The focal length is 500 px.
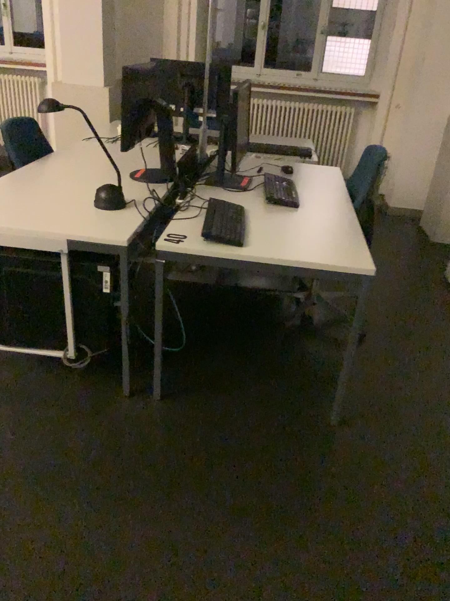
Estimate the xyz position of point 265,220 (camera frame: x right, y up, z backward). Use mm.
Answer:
(179, 320, -2180)

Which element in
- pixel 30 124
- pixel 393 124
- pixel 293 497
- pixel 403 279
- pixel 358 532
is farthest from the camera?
pixel 393 124

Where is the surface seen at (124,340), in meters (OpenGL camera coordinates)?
(-0.41, -0.19, -2.04)

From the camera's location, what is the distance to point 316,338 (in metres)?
2.74

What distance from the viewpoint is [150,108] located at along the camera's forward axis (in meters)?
2.35

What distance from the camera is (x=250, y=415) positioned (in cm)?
214

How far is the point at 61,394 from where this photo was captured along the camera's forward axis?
2.14 metres

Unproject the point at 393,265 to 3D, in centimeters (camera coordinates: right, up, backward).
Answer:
(128, 22, -375)

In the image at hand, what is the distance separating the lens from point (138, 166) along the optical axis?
2.83m

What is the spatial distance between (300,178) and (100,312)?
4.91 feet

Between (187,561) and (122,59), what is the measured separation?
175 inches

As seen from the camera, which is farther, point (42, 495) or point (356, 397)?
point (356, 397)

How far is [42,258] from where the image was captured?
1960 mm

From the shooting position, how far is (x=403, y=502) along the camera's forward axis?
69.9 inches

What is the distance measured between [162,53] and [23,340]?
3610 mm

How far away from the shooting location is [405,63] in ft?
14.5

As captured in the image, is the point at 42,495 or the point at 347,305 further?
the point at 347,305

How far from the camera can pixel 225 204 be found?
2221 millimetres

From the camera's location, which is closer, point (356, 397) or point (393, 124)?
point (356, 397)

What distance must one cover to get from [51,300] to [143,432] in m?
0.65

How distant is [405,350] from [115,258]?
166 centimetres

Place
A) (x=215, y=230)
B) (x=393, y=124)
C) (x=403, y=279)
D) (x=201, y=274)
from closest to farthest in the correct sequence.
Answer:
(x=215, y=230)
(x=201, y=274)
(x=403, y=279)
(x=393, y=124)

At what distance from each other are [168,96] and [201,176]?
1.01 meters
